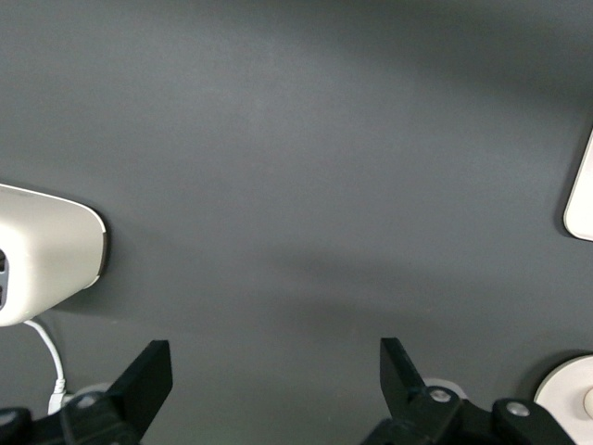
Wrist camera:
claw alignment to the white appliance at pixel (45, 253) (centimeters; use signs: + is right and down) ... (-27.5, -1.1)
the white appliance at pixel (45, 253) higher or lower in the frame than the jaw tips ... higher
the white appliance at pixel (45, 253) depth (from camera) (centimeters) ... 40.0
